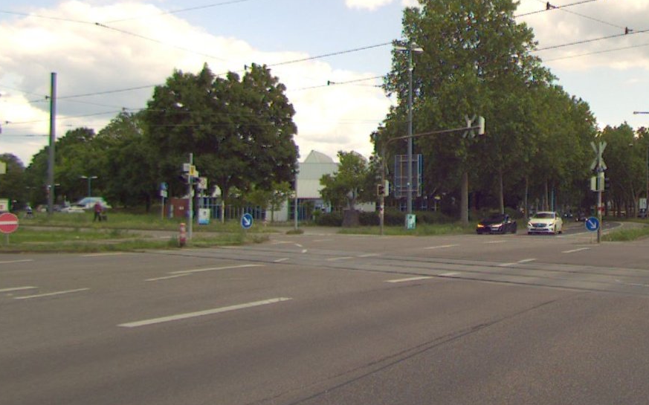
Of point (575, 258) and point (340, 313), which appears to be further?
point (575, 258)

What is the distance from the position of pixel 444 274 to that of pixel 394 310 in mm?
4968

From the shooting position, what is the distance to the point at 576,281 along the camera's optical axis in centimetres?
1302

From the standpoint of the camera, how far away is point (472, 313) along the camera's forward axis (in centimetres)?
906

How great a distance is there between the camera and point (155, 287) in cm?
1240

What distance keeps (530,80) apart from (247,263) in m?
42.3

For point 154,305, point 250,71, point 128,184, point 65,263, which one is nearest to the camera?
point 154,305

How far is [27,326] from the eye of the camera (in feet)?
29.1

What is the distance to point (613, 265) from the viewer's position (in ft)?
53.3

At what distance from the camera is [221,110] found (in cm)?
5815

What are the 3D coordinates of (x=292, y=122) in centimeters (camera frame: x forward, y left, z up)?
(6438, 254, 662)

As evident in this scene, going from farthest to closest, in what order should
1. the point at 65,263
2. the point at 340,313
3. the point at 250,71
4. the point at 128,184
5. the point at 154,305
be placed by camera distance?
the point at 128,184 > the point at 250,71 > the point at 65,263 > the point at 154,305 > the point at 340,313

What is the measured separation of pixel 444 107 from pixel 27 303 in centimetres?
4064

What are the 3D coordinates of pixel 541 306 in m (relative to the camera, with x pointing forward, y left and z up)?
(9.53, -2.91, -1.35)

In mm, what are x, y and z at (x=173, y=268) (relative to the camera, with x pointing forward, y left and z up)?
(15815, 3000, -1294)

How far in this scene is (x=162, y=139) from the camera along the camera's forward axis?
207 feet

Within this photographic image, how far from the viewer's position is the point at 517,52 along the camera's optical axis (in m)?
53.8

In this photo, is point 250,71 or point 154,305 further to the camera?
point 250,71

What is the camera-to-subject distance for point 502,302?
9.81 meters

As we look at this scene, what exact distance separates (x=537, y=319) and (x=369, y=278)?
5300mm

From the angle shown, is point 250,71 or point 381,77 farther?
point 250,71

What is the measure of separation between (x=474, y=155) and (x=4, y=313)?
48.3m

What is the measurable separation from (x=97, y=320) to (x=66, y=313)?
87 centimetres
